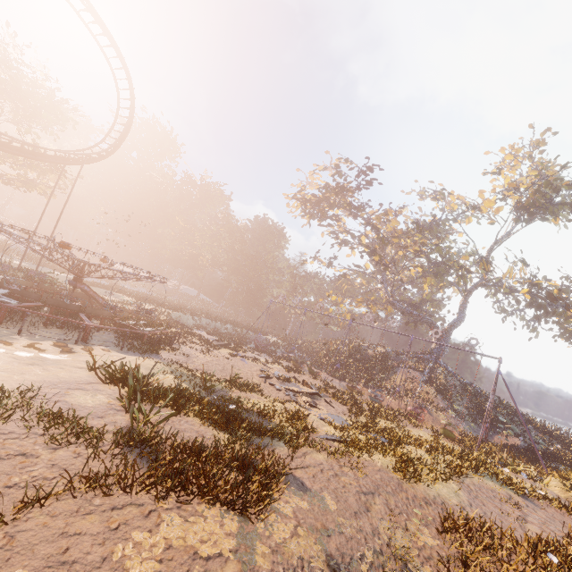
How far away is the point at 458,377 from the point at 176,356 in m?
31.0

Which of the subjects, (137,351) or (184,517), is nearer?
(184,517)

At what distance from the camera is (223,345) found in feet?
85.8

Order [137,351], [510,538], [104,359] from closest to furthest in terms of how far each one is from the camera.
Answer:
[510,538]
[104,359]
[137,351]

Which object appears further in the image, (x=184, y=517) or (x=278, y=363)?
(x=278, y=363)

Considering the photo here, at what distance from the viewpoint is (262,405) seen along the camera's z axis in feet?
40.8

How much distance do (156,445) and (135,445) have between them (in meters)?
0.53

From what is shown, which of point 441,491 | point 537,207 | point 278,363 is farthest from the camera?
point 537,207

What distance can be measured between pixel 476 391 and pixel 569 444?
26.5 feet

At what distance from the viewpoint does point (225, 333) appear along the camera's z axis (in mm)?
38531

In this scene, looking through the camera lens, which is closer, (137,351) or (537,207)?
(137,351)

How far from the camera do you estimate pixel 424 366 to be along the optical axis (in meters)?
33.6

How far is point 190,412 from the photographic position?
9.14 m

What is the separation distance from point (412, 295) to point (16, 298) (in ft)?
193

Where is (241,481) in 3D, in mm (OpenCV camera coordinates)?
(-923, 4073, 5965)

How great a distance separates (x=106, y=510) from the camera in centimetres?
456

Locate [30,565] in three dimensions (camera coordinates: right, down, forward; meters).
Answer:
(-3.08, 3.37, 3.45)

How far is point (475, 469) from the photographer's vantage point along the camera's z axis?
11.4 meters

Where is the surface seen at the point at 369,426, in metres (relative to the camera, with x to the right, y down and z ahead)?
(4.44, 7.47, 15.18)

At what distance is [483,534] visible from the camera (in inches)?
299

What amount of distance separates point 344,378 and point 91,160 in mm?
33268

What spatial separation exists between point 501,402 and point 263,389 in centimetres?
2680

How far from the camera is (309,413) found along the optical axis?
12.8 meters
